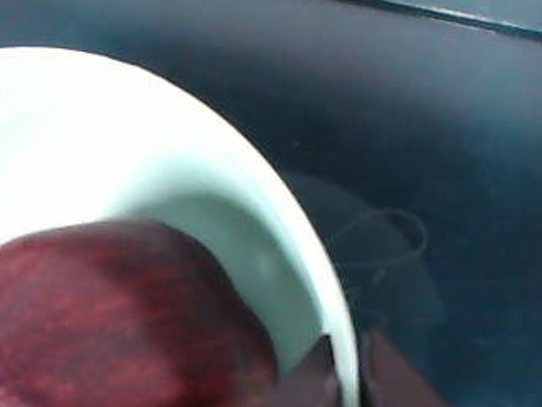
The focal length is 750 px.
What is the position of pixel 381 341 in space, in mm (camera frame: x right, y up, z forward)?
(17, -22, 117)

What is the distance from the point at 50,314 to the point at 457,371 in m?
0.086

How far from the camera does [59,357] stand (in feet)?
0.369

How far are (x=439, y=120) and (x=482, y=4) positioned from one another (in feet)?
0.092

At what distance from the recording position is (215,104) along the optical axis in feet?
0.612

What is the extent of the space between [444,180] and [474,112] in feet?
0.056

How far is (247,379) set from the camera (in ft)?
0.406

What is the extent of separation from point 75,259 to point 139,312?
0.014 meters

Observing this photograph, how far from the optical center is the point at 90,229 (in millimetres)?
130

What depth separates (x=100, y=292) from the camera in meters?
0.120

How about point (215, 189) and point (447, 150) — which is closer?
point (215, 189)

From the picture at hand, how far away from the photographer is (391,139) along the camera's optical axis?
0.171m

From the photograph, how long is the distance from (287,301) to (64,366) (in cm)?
3.9

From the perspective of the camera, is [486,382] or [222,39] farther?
[222,39]

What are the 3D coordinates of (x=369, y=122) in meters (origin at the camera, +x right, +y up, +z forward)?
(0.023, 0.019, 0.173)

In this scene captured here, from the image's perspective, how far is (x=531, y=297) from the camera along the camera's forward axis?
0.514ft

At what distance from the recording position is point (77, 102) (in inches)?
4.92

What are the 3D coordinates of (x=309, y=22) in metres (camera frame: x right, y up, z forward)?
(0.009, 0.044, 0.181)

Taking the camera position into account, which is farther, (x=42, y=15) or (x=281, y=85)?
(x=42, y=15)

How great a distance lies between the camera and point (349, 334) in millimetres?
102

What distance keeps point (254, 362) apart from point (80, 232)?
0.036 metres

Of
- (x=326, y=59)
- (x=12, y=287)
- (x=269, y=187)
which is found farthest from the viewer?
(x=326, y=59)

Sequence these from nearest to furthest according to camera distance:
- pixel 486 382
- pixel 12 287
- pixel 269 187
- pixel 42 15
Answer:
pixel 269 187 < pixel 12 287 < pixel 486 382 < pixel 42 15
